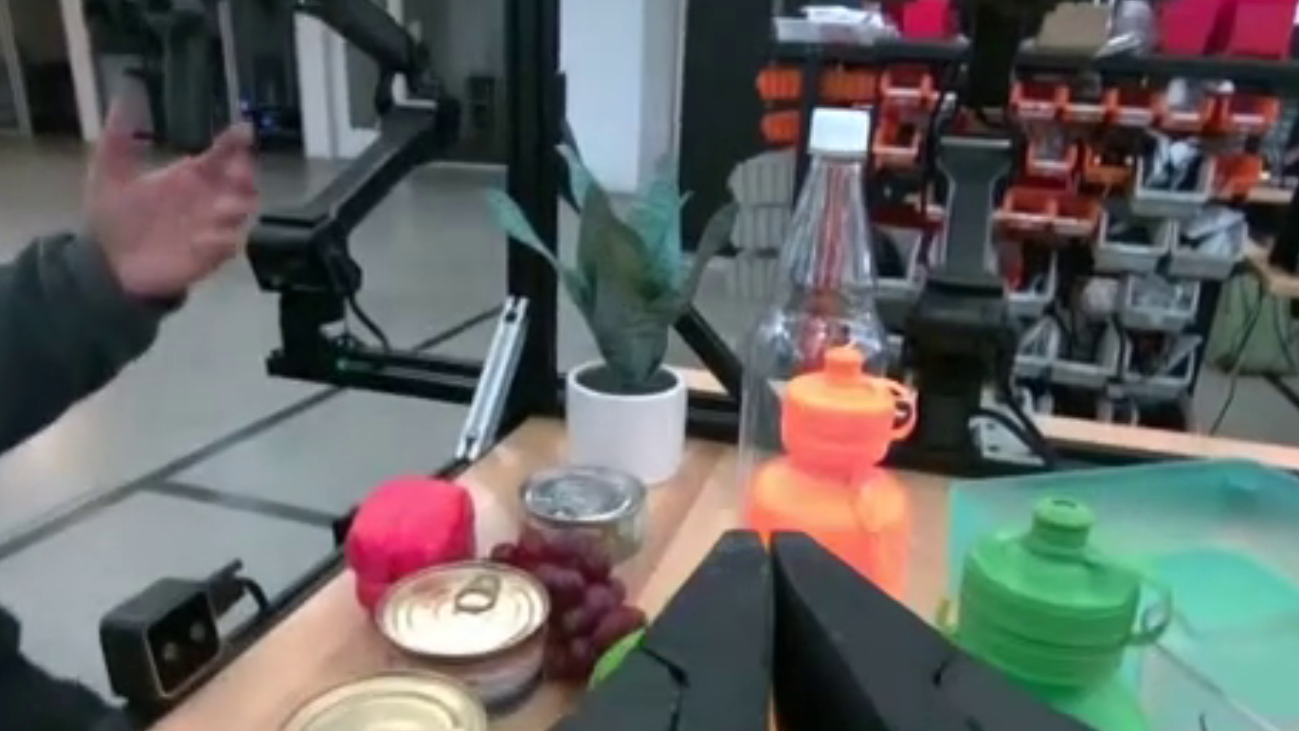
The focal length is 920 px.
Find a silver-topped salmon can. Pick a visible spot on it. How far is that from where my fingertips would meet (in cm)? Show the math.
Where the fingertips would meet: pixel (760, 565), depth ≈ 10.9 cm
Silver-topped salmon can: pixel (399, 718), depth ≈ 39.0 cm
Forward = object depth - fingertip depth = 39.0 - 10.9 = 28.1 cm
Right of the fingertips ≈ -12.6 cm
Down from the fingertips ≈ 11.3 cm
Total distance = √(forward² + right² + down²) = √(28.1² + (-12.6)² + 11.3²) = 32.8 cm
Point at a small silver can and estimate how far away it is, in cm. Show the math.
Position in the image: (584, 502)
Opposite edges: (527, 516), (643, 516)
Size in pixels = 643 - 527 = 116 px
Physical size ≈ 7.5 cm
Distance = focal length · physical size / size in pixels = 920 · 7.5 / 116 = 59.5 cm
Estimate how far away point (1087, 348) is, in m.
2.390
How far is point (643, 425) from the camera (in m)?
0.684
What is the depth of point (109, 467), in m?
2.464
